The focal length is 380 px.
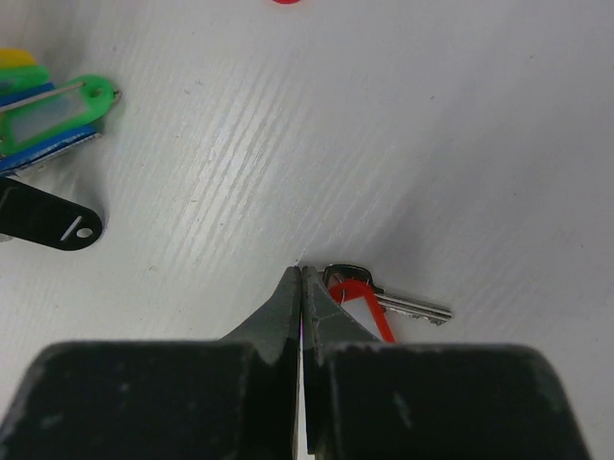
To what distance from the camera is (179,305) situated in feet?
0.536

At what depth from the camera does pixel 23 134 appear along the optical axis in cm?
13.3

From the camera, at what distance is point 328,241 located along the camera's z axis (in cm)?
14.7

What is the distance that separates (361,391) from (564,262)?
136mm

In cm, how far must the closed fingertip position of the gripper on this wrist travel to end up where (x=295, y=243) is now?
1.2

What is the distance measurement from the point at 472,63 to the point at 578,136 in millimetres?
44

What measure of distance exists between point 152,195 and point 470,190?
125 mm

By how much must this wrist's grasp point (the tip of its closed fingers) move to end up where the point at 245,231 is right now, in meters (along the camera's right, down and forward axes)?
(-0.023, -0.017, 0.002)

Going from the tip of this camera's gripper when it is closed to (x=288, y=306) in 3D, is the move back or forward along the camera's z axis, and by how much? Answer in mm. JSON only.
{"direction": "back", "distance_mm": 49}

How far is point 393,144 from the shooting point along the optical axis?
0.448 ft

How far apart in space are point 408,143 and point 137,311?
0.136m

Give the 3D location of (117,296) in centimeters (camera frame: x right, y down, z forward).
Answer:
(-8.5, 2.9, 16.8)

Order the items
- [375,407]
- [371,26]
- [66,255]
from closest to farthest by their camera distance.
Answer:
[375,407]
[371,26]
[66,255]

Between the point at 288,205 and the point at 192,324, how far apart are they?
6.9cm

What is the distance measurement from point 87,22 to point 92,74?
0.019 metres

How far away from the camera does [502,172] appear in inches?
5.21

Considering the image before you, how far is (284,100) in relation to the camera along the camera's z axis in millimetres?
139

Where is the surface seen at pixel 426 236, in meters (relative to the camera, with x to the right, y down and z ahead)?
(0.045, 0.002, 0.141)

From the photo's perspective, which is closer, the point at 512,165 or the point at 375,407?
the point at 375,407

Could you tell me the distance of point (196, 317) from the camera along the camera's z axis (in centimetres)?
16.3

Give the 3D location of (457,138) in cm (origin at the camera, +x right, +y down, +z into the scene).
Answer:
(5.3, -3.3, 13.3)

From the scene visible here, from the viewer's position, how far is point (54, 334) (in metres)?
0.177

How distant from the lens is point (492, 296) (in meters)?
0.141

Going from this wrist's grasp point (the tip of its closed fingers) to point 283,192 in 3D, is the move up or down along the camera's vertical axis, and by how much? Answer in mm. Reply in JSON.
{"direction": "up", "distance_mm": 32}

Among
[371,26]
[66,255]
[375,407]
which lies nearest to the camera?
[375,407]

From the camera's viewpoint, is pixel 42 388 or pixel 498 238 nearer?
pixel 42 388

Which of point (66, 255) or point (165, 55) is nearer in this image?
point (165, 55)
